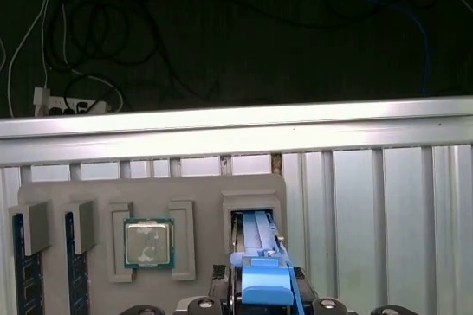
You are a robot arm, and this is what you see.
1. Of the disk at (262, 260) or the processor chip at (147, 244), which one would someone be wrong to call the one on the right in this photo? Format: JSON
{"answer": "the processor chip"}
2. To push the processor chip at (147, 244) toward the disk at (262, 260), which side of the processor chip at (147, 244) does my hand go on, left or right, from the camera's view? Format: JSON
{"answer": "left"}
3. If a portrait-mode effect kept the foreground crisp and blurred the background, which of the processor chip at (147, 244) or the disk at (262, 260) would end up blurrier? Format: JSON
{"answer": "the processor chip"}
